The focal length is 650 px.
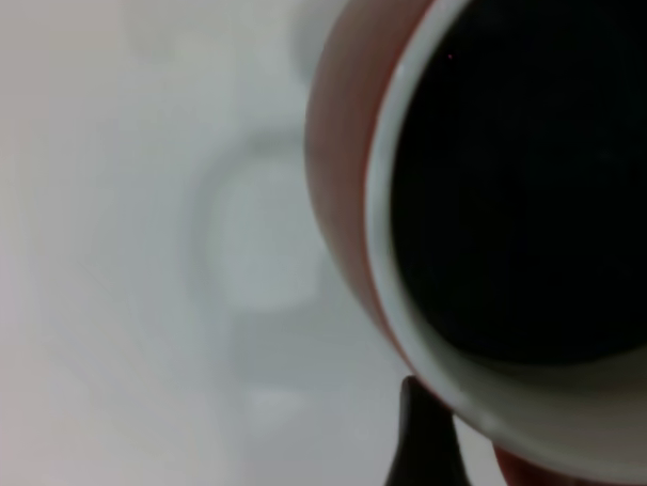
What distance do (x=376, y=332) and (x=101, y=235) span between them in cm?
8.8

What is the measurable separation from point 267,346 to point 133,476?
2.48 inches

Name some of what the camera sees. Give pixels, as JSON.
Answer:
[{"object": "coffee", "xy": [524, 185]}]

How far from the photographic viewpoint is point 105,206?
0.190 metres

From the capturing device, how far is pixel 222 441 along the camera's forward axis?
0.212 m

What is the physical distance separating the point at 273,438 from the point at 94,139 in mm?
109

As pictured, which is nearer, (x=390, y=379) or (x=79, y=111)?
(x=79, y=111)

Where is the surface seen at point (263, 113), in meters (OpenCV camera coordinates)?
(-0.017, -0.037, 0.185)

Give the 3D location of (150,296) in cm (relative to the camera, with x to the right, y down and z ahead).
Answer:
(-5.3, 1.6, 19.8)

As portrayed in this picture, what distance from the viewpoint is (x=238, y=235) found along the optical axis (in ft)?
0.637

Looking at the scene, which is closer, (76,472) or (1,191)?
(1,191)

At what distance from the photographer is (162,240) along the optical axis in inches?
7.62

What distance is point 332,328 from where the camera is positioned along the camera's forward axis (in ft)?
0.667

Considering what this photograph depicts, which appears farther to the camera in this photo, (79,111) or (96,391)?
(96,391)

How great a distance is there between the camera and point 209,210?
0.192 m

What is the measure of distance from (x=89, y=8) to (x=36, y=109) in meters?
0.032

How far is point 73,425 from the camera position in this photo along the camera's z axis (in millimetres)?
208

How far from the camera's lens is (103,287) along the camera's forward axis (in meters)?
0.197
